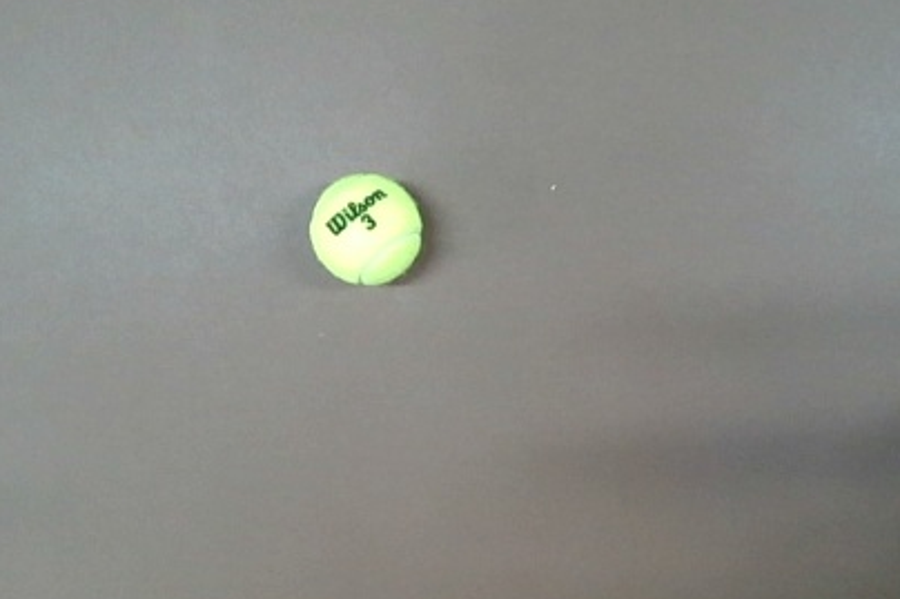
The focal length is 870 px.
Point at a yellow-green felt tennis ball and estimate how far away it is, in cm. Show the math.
Position in the image: (366, 230)
Endpoints: (310, 229), (422, 229)
Size in pixels = 422 - 310 = 112 px
Real size ≈ 6.7 cm
Distance from the camera = focal length × real size / size in pixels = 870 × 6.7 / 112 = 52.0 cm
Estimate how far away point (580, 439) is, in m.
0.60
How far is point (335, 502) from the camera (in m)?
0.61
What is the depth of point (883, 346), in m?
0.58
